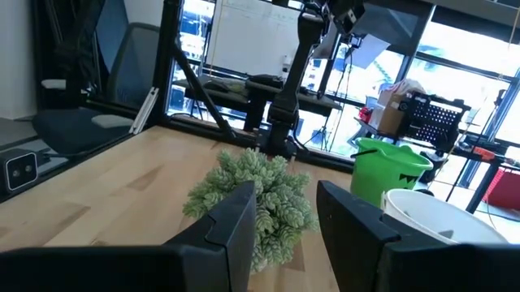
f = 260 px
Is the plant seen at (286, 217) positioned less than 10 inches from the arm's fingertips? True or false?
True

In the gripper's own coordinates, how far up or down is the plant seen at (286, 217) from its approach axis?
Down 4.3 inches

